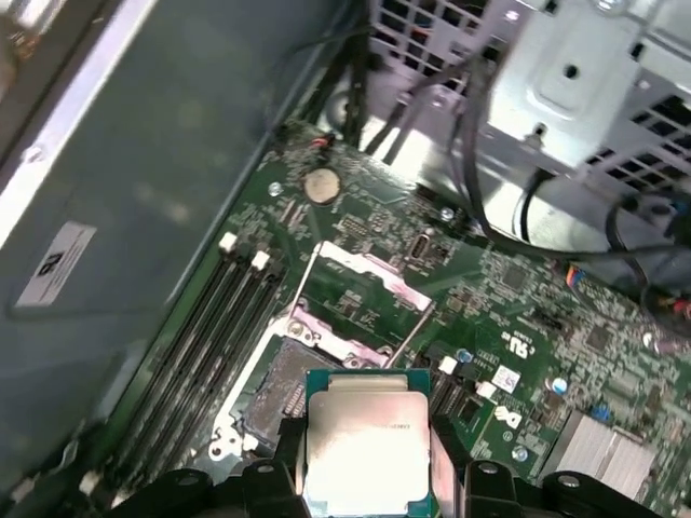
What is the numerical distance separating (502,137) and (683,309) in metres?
0.160

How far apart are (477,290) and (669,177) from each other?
11.8 centimetres

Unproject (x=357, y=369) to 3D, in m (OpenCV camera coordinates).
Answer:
(0.005, 0.039, 0.159)

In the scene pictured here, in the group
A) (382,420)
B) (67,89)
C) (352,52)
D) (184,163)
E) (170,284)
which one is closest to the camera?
(67,89)

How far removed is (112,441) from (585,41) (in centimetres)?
30.5

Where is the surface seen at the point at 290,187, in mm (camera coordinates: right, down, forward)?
(-31, -45, 252)

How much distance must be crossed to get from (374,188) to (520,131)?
0.098 meters

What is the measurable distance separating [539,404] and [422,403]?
0.124m

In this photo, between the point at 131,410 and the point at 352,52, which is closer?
the point at 131,410

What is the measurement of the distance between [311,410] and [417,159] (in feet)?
0.572

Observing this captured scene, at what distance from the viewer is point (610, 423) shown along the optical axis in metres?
0.238

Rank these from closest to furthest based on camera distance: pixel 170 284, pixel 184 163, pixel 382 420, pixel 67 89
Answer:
pixel 67 89, pixel 382 420, pixel 184 163, pixel 170 284

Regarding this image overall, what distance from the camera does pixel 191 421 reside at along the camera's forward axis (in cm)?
23.8

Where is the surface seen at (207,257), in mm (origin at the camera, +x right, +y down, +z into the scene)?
(-78, -4, 247)

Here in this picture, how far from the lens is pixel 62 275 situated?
143 mm

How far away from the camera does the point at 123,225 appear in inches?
6.38

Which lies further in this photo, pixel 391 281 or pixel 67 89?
pixel 391 281

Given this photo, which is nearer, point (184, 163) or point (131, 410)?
point (184, 163)

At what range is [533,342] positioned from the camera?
0.243 m

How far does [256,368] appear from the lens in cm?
24.2

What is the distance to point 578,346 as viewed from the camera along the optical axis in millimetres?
243

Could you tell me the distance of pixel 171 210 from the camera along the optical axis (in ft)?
0.626

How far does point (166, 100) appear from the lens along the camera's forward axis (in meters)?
0.146
